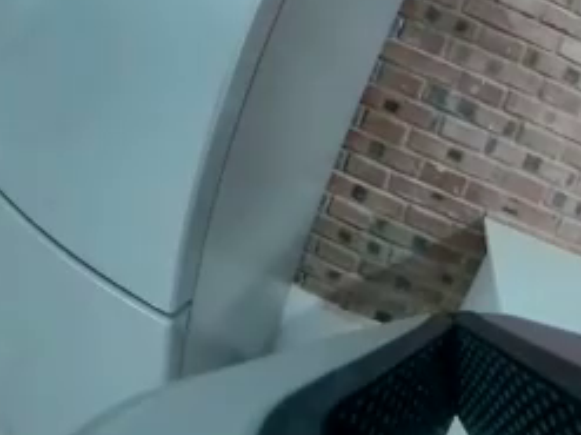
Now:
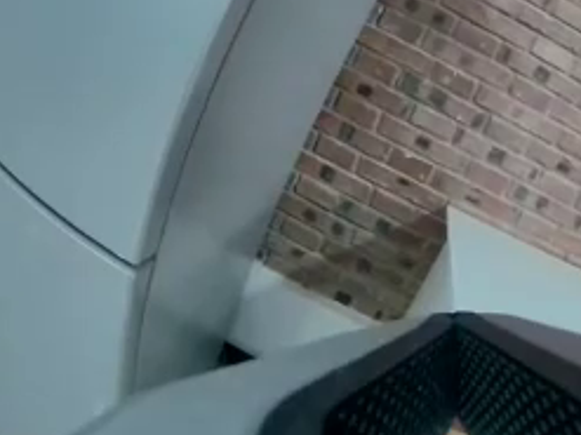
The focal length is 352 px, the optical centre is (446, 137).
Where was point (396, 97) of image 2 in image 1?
[424, 110]
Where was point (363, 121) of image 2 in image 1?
[392, 137]
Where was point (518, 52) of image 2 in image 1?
[546, 55]
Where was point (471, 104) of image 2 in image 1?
[501, 112]
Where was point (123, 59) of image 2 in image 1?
[139, 102]
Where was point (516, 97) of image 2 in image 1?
[547, 101]
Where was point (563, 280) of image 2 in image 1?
out of view
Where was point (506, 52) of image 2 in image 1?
[533, 56]
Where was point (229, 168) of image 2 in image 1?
[260, 201]
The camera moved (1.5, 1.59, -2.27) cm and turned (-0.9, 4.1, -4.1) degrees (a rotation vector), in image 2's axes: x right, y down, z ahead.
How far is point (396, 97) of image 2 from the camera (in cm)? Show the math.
Match in image 1: (424, 110)
Lens distortion: small
With the camera's turn undone = (424, 110) rotated by (0.9, -4.1, 4.1) degrees = (401, 102)
Shift in x = 401 - 396 = 5 px, too small to triangulate
Depth by eye ~ 86.1 cm
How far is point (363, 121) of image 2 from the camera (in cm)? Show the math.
Match in image 1: (392, 137)
Lens distortion: small
With the camera's turn undone = (392, 137) rotated by (0.9, -4.1, 4.1) degrees = (366, 127)
Shift in y = 127 - 121 = 6 px, too small to triangulate
Depth by eye ~ 86.3 cm
